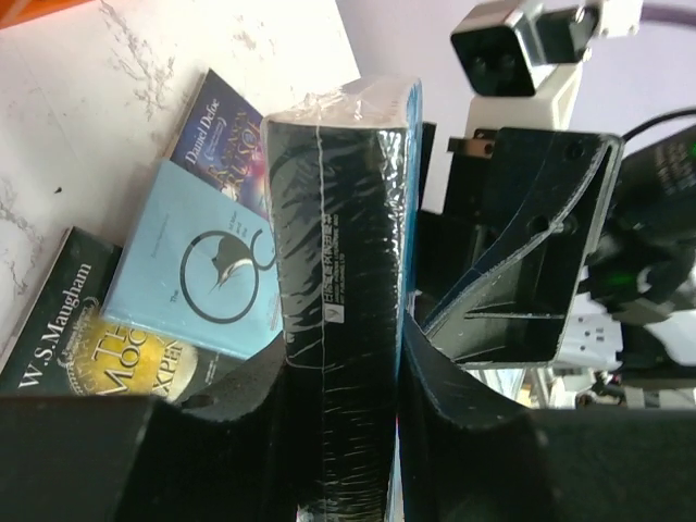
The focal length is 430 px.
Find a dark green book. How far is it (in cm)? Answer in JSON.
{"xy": [69, 352], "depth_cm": 31.0}
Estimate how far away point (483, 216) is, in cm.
21.7
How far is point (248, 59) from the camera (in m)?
0.53
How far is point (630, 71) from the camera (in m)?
0.60
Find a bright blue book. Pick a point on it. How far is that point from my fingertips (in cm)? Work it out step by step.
Where the fingertips would meet: pixel (349, 316), depth ≈ 14.9 cm
Bright blue book: pixel (197, 274), depth ≈ 39.0 cm
Ahead = object depth - fingertip depth = 39.0 - 14.9 = 24.1 cm
Right of the fingertips ≈ -14.2 cm
Down from the fingertips ≈ -0.8 cm
Total distance = √(ahead² + right² + down²) = √(24.1² + (-14.2)² + (-0.8)²) = 28.0 cm
